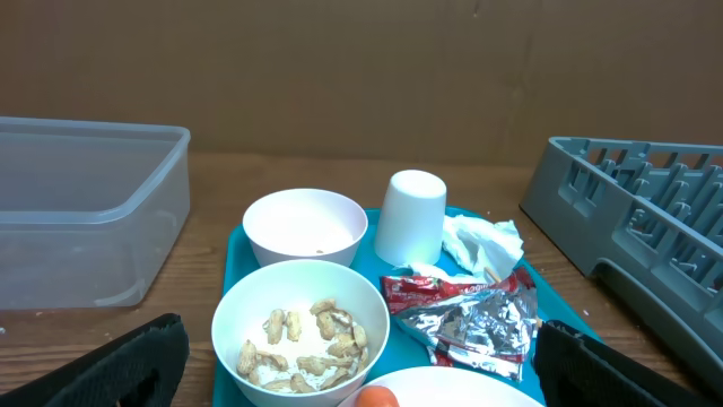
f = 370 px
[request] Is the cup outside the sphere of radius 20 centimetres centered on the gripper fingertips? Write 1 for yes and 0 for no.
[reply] 1
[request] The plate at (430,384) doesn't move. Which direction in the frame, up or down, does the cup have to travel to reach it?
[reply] down
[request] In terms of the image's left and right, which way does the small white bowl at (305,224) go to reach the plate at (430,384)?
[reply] right
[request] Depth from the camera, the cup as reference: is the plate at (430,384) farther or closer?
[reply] closer
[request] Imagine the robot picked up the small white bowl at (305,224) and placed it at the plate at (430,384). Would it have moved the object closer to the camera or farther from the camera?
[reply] closer
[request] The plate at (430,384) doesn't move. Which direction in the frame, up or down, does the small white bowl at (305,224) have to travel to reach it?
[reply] down
